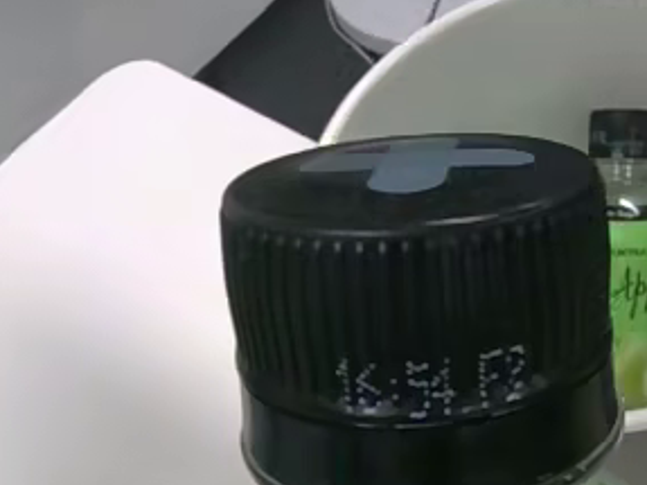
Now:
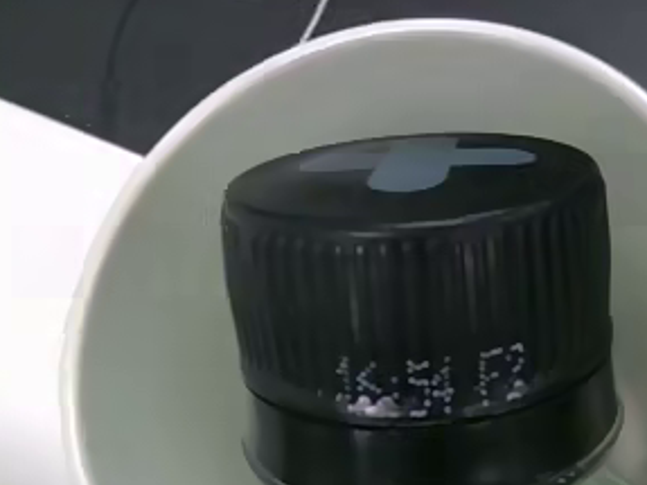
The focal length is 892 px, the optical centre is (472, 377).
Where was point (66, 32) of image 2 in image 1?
hidden
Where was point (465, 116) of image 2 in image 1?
out of view
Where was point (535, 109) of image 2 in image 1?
out of view
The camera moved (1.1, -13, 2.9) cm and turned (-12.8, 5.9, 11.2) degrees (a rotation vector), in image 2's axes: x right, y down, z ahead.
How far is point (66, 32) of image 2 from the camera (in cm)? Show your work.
Same point in image 1: hidden, so can't triangulate
Depth ~ 151.8 cm
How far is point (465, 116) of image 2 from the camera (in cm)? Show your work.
Same point in image 1: out of view, so can't triangulate
Depth ~ 31.5 cm
